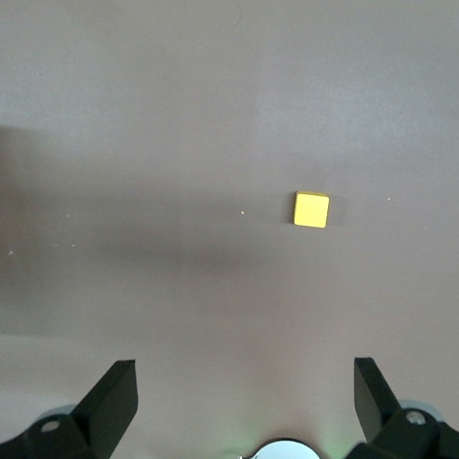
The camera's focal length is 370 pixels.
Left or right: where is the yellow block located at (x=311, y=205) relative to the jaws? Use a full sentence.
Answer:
In the photo, the yellow block located at (x=311, y=205) is found to the right of the gripper.
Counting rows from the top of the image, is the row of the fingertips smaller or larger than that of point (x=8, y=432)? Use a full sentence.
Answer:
The row number is smaller for the fingertips.
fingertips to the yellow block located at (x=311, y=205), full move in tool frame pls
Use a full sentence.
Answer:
In the gripper's frame, the offset from the fingertips to the yellow block located at (x=311, y=205) is 3.1 inches right, 2.0 inches up and 17.0 inches forward.
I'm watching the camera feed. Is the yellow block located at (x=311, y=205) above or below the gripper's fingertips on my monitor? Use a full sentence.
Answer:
The yellow block located at (x=311, y=205) appears above the gripper's fingertips in the frame.
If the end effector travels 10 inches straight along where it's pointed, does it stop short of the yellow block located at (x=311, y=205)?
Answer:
yes
